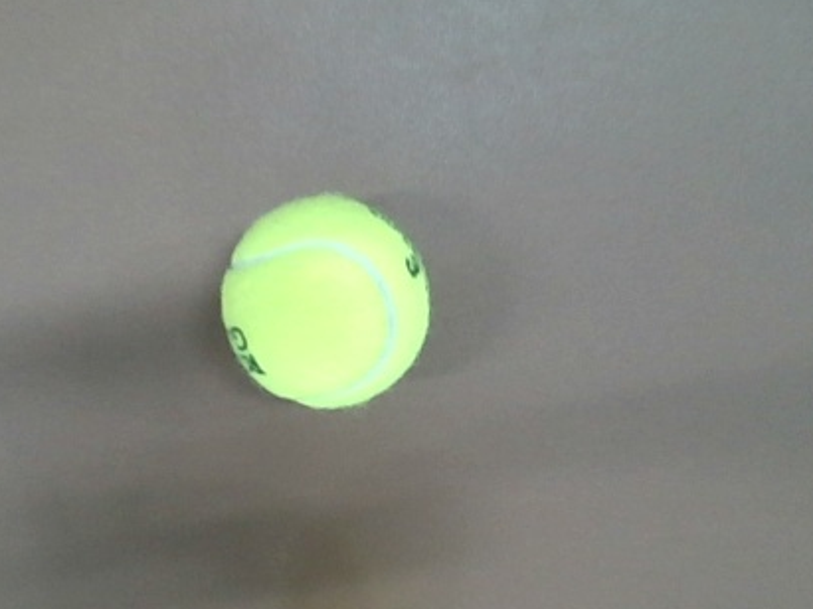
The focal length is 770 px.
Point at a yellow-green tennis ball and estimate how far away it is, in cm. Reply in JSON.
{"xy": [325, 289], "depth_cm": 22.3}
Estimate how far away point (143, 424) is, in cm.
29.6
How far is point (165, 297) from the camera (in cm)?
28.3
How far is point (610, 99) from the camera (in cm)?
26.0
